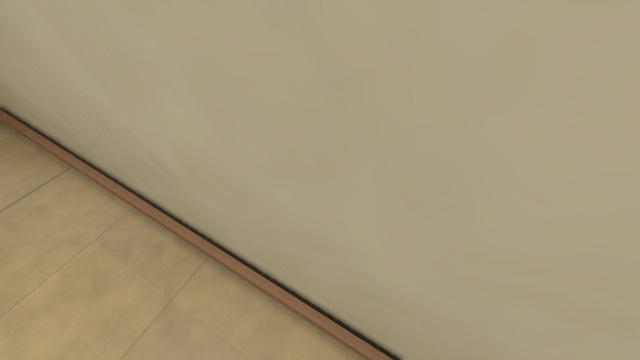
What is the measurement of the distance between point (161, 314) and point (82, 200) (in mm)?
805

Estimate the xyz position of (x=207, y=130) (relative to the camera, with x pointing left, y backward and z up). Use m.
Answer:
(0.209, -0.463, 0.092)

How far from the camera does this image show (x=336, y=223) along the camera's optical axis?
0.47 m

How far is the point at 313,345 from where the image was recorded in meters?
1.03

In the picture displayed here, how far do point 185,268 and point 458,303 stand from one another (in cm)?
115.7

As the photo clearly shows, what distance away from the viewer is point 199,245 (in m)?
1.14

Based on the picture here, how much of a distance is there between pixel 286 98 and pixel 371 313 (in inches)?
27.41

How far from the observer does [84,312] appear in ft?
3.39

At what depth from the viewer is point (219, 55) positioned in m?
0.31

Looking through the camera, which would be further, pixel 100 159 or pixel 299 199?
pixel 100 159

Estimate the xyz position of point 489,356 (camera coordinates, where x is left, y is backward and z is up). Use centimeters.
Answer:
(-36.9, -54.2, -38.4)

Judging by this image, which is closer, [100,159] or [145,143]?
[145,143]

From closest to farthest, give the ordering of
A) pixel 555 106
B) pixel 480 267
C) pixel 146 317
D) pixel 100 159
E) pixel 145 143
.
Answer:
1. pixel 555 106
2. pixel 480 267
3. pixel 145 143
4. pixel 146 317
5. pixel 100 159

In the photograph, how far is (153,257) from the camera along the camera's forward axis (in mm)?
1188

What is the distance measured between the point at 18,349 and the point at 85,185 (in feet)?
2.53

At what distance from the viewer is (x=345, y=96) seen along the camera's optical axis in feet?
0.86

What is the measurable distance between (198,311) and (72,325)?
18.94 inches

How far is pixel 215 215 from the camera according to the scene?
0.85 m

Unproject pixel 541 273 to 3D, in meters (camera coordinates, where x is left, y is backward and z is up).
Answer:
(-0.267, -0.300, -0.113)

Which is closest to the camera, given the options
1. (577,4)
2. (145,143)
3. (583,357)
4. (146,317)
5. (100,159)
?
(577,4)

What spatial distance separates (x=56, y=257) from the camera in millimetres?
1151

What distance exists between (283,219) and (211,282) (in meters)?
0.80

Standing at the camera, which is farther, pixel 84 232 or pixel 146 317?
pixel 84 232
